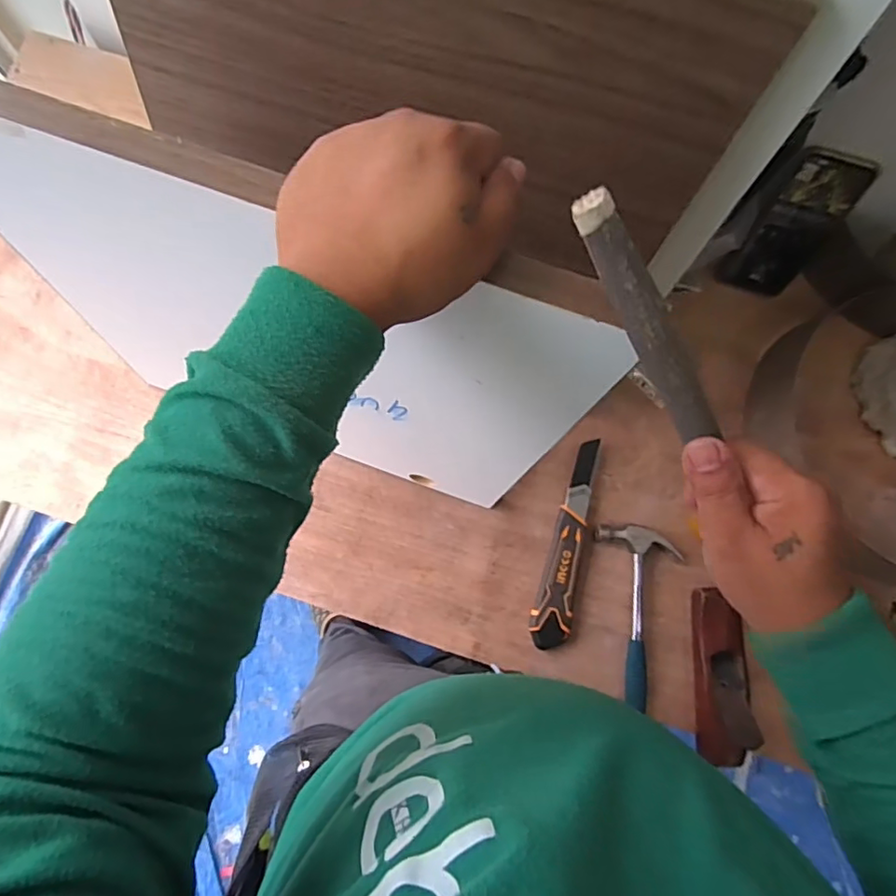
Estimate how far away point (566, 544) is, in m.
0.673
